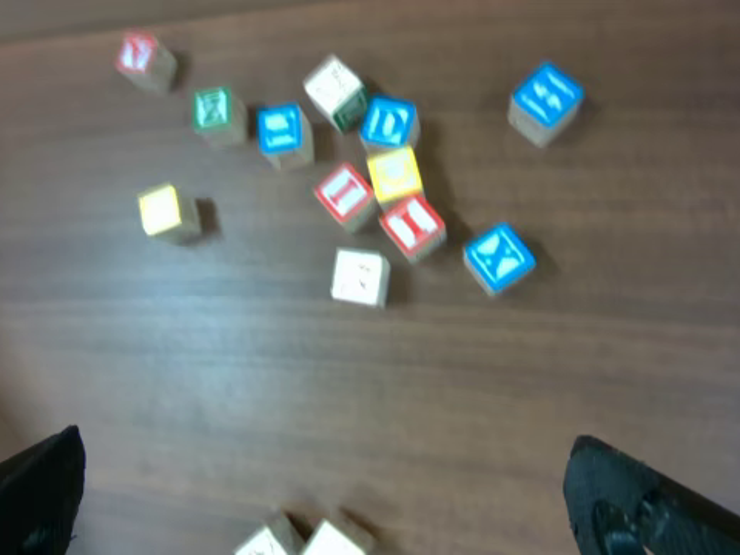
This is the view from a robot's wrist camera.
<question>Viewed from the camera, which direction does the blue-lettered cube @ (x=389, y=130) move if it trades places with the blue-faced cube @ (x=548, y=99): right or left?</question>
<answer>Right.</answer>
<question>A puck slides from the blue-faced cube @ (x=548, y=99) horizontally toward the left border of the image. Will it go over the image's central vertical line?</question>
<answer>Yes.</answer>
